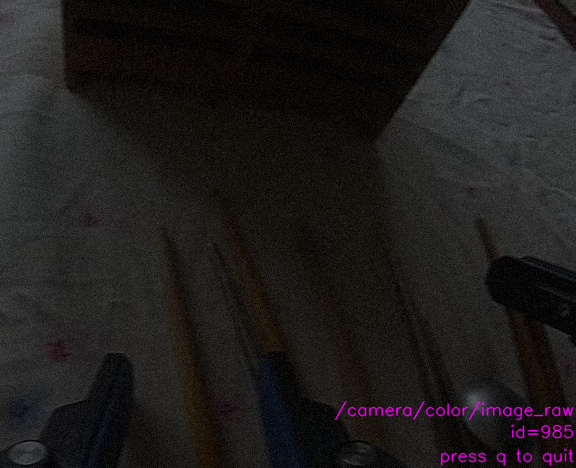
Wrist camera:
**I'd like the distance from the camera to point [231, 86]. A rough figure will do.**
approximately 187 mm

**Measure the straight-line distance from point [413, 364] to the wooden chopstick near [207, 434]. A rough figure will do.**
approximately 78 mm

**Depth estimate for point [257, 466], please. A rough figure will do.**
approximately 125 mm

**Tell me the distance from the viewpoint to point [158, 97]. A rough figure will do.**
approximately 183 mm

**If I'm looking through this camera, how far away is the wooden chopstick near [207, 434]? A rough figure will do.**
approximately 124 mm

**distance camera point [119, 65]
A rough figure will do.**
approximately 171 mm

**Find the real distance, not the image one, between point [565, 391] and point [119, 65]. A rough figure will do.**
approximately 237 mm

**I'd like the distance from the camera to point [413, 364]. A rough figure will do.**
approximately 162 mm

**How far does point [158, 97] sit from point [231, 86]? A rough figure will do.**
approximately 30 mm

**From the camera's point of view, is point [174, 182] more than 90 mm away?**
yes

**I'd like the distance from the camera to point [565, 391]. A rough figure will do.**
approximately 183 mm

